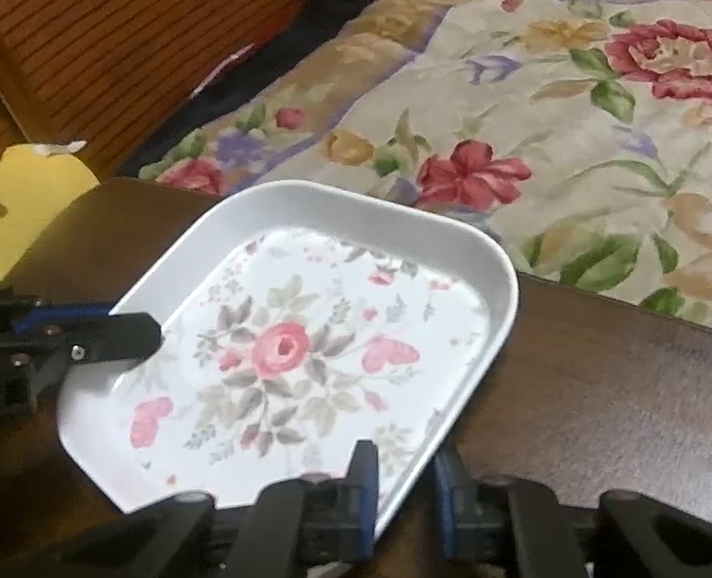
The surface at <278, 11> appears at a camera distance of 104.3 cm.
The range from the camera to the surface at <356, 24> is 97.2 cm.
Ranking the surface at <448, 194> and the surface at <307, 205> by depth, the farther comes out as the surface at <448, 194>.
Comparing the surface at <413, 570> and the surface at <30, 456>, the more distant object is the surface at <30, 456>.
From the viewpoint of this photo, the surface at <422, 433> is 16.6 cm away.
